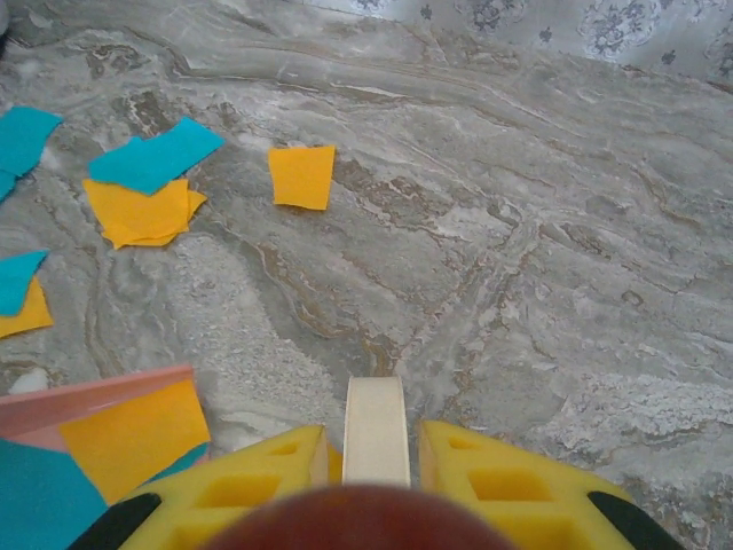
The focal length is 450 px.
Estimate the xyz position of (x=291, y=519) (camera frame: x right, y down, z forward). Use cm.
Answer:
(-1.0, 3.3, 6.0)

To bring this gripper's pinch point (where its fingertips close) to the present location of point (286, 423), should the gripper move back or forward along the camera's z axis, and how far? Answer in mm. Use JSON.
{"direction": "forward", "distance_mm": 156}

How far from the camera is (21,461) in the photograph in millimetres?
227

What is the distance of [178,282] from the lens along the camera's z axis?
0.945 feet

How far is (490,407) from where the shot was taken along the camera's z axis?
0.853ft

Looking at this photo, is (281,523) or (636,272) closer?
(281,523)

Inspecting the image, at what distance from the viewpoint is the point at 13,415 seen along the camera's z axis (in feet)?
0.745

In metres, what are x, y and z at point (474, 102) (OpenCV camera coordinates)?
(0.094, -0.152, 0.391)

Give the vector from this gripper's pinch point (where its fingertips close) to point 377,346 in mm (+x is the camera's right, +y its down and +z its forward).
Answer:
(5, 8, 181)

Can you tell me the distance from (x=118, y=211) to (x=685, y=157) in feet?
1.475

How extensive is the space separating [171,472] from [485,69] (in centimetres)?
40.7

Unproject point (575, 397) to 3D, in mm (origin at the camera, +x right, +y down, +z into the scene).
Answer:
(124, 73, 266)

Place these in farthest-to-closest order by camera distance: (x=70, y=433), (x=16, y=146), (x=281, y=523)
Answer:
(x=16, y=146), (x=70, y=433), (x=281, y=523)

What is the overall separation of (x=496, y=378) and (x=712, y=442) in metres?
0.128

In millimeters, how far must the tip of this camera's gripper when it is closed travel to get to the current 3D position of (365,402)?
11

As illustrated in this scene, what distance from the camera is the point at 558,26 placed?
1.365 ft

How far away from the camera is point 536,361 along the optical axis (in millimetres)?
275

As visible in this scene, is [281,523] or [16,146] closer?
[281,523]

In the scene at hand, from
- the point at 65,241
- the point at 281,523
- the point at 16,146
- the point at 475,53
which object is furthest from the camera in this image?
the point at 475,53

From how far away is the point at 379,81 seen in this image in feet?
1.304

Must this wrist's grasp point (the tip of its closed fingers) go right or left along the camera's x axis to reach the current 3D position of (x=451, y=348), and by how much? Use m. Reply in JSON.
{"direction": "right", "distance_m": 0.051}

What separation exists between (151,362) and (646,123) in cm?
43.6

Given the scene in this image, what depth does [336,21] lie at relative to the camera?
1.443 feet

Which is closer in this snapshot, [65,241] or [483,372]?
[483,372]

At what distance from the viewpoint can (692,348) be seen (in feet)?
0.938

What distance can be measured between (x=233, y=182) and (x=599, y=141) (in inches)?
11.92

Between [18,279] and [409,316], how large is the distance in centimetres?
25.0
